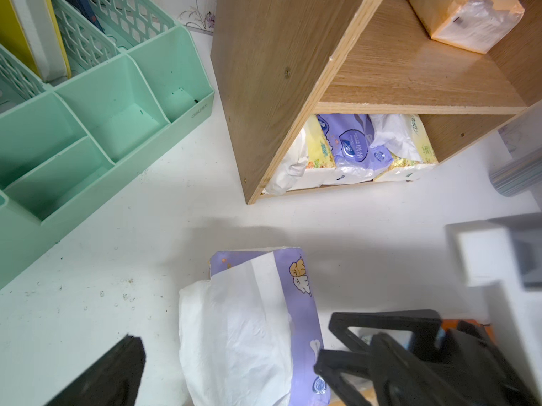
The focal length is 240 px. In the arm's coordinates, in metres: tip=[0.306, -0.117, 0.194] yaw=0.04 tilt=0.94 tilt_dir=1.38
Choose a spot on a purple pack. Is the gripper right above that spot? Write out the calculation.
Purple pack: at (310, 393)
Where the gripper would land: (215, 336)
Offset right in the picture ≈ 0.083 m
Offset up in the picture ≈ -0.041 m
Picture right, in the arm's axes = (cos(yaw), sin(yaw)) = (cos(0.04), sin(0.04)) = (0.999, 0.040)
Picture up, in the arm's axes = (-sin(yaw), cos(yaw)) = (-0.040, 0.999)
Move = offset right * picture right + offset up * picture up = 0.083 * (0.999, 0.040) + (-0.041) * (-0.040, 0.999) = (0.085, -0.038) m
New position = tip + move = (0.306, -0.117) + (0.085, -0.038) = (0.391, -0.155) m
Distance to move = sqrt(0.085^2 + (-0.038)^2) = 0.093 m
Lined up (within 0.02 m)? 0.093 >= 0.02, so no
